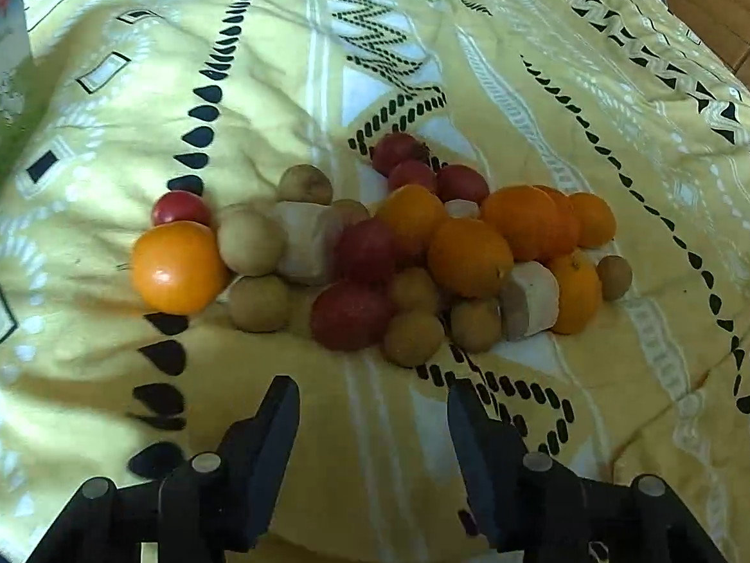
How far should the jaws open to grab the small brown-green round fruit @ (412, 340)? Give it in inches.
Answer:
0.8in
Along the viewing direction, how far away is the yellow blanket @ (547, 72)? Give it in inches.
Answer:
13.6in
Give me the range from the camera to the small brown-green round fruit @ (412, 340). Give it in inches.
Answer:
5.7in
